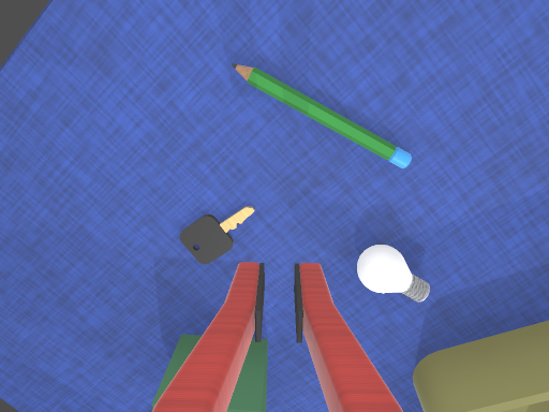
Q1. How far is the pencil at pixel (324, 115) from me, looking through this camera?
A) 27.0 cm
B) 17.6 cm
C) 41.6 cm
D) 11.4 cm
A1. B

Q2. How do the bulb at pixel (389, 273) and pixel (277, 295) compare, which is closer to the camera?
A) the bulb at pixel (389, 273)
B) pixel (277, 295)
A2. A

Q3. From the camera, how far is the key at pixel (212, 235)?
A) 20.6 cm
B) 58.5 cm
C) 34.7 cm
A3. A

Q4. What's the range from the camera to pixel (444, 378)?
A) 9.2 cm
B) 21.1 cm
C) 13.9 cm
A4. B

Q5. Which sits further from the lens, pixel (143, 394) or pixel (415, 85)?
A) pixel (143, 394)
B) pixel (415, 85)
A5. A

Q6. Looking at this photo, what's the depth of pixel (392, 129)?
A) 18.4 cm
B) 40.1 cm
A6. A

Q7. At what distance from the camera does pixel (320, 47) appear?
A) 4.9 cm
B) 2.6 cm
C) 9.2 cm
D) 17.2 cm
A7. D

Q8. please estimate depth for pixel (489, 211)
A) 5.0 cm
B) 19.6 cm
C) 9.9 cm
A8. B

